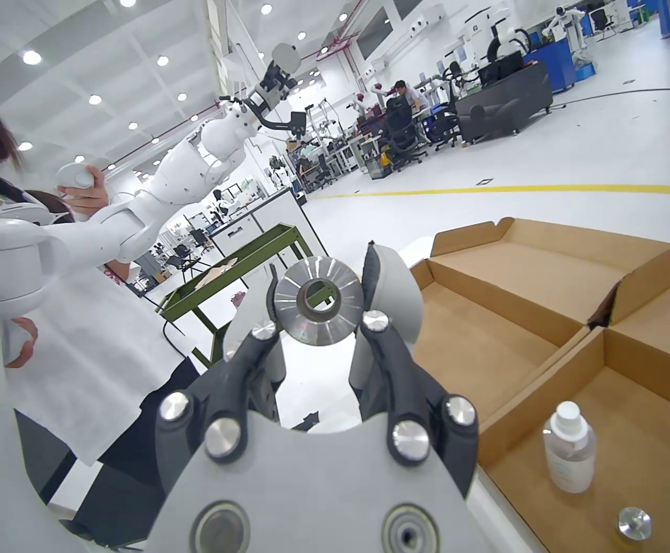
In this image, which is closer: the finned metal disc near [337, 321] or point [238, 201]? the finned metal disc near [337, 321]
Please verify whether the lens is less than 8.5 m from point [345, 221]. yes
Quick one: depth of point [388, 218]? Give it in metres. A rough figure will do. 2.66 m
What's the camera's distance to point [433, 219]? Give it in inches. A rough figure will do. 83 in
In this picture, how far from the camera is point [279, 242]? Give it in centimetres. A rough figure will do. 106 cm
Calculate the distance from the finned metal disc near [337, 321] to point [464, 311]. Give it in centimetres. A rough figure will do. 44 cm
